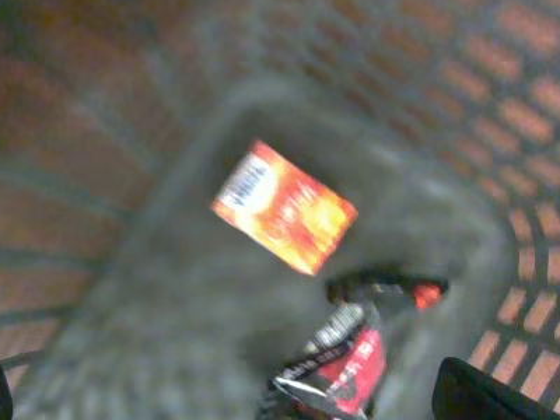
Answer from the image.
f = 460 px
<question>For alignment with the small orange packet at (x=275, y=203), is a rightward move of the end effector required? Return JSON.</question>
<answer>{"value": true}</answer>
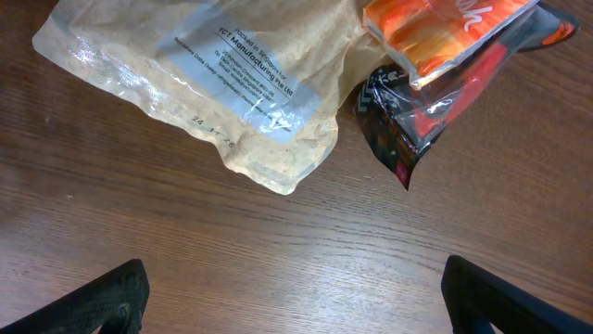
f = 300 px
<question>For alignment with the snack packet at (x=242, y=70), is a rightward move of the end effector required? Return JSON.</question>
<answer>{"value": false}</answer>
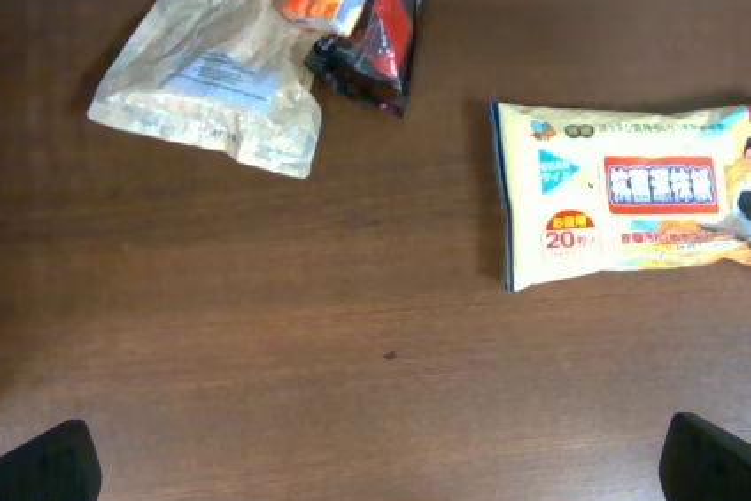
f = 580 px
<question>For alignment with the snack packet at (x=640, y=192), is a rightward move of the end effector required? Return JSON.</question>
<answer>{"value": true}</answer>
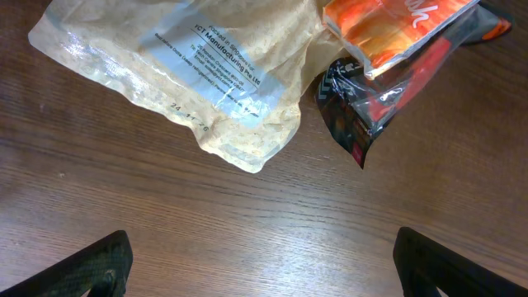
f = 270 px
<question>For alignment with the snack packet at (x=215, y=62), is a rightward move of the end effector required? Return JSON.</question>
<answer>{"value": false}</answer>
